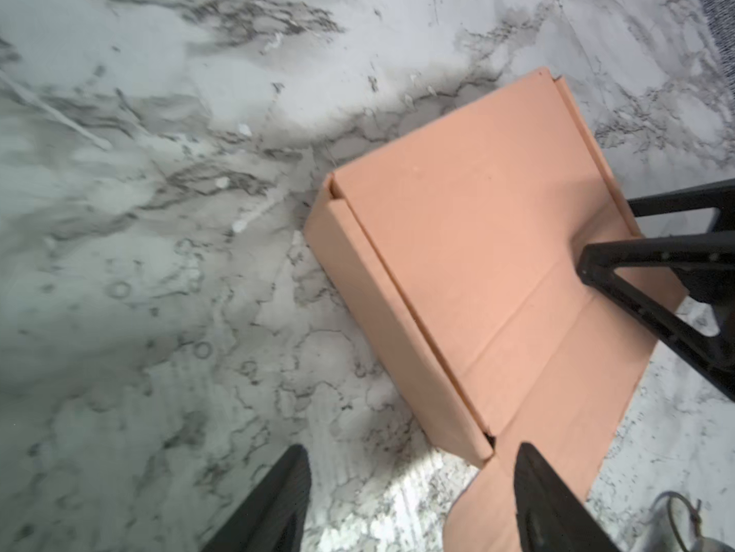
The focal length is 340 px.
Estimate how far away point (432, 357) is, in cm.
11.0
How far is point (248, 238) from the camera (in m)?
0.130
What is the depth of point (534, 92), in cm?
16.4
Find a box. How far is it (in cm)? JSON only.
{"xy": [451, 225], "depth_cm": 12.3}
